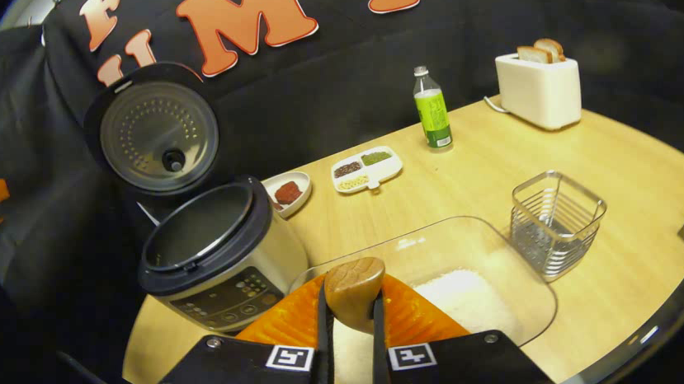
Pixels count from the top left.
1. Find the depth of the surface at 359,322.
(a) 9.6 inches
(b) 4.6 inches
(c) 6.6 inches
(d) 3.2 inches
(b)
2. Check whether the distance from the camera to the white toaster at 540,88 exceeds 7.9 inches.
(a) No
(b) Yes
(b)
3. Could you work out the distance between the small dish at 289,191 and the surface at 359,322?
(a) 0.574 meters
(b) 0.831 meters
(a)
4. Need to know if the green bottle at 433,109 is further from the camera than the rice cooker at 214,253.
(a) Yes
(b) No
(a)
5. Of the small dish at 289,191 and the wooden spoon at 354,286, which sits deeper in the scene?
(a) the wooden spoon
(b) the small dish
(b)
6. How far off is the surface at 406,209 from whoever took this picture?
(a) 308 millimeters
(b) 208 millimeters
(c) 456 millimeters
(c)
